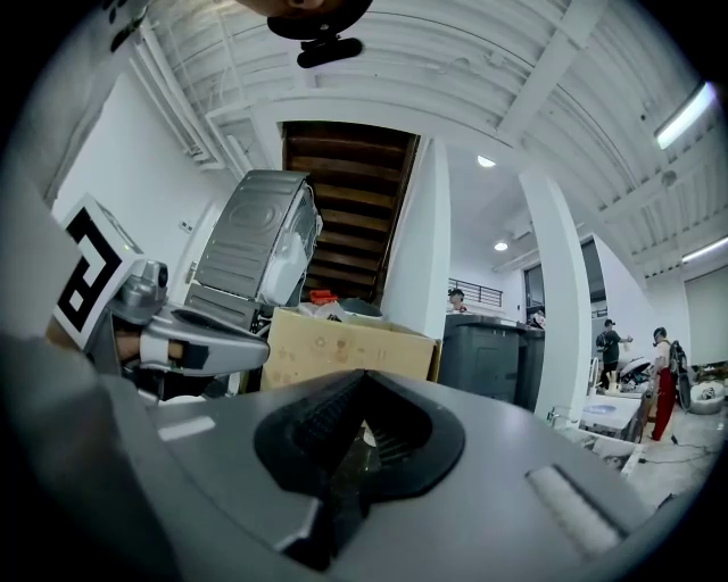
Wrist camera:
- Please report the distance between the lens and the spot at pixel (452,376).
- approx. 81.7cm
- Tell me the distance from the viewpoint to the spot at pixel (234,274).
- approx. 75.8cm
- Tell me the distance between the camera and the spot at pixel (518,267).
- approx. 580.3cm
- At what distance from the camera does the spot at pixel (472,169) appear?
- approx. 327.6cm
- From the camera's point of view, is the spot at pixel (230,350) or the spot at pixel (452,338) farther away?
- the spot at pixel (452,338)
